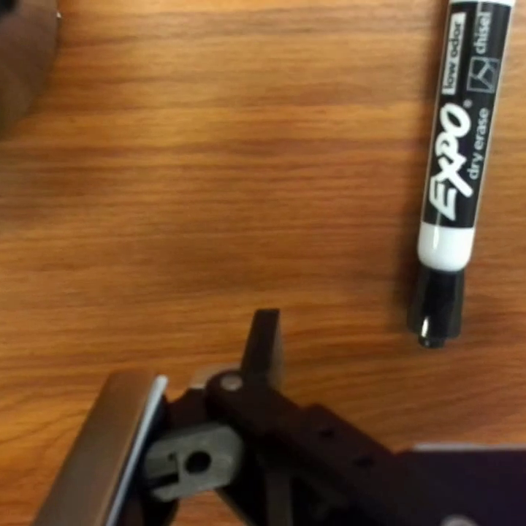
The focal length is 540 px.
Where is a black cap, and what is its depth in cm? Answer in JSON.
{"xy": [434, 315], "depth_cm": 19.6}
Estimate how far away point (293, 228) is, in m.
0.195
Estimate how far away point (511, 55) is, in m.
0.181
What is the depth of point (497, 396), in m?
0.222
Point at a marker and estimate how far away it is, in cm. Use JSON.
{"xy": [456, 207], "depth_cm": 18.2}
